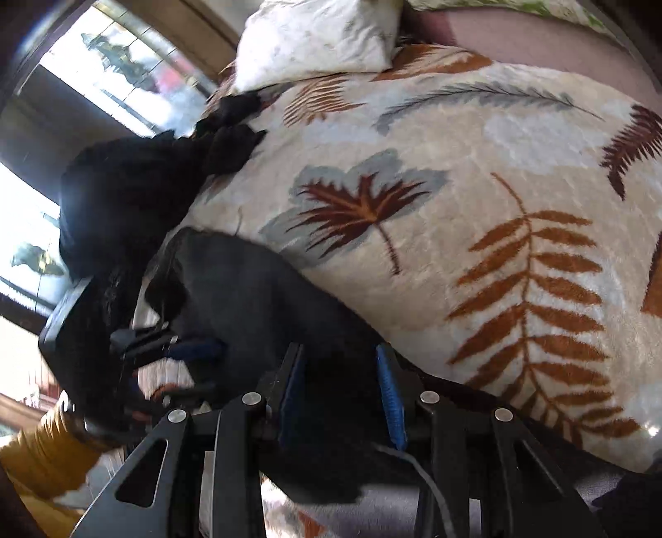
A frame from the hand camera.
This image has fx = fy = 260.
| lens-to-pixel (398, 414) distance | 0.08m |
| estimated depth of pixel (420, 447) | 0.06m |
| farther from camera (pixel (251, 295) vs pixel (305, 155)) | pixel (305, 155) |
